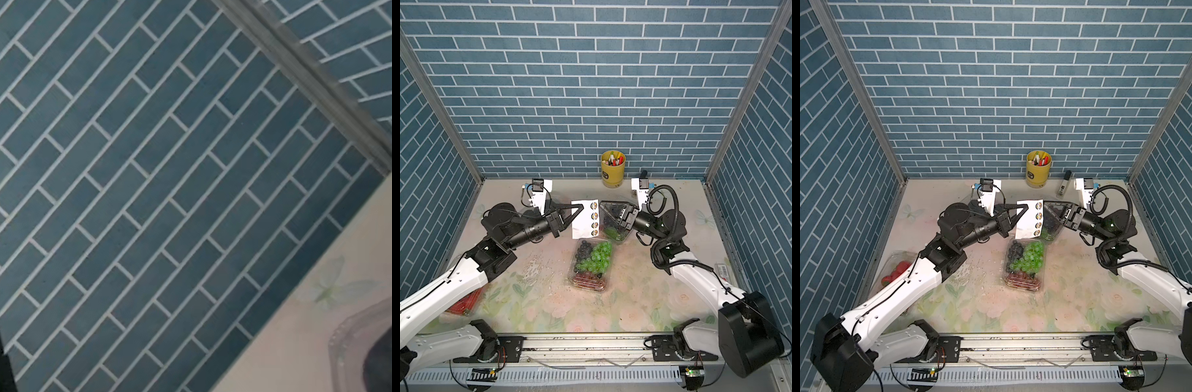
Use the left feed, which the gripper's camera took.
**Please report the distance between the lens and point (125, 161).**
76.4 cm.

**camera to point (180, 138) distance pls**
79.7 cm.

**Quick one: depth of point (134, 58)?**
76.5 cm.

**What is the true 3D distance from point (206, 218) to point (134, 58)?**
25.6 cm.

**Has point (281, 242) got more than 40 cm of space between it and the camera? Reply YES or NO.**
YES.

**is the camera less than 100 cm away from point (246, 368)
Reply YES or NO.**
YES.

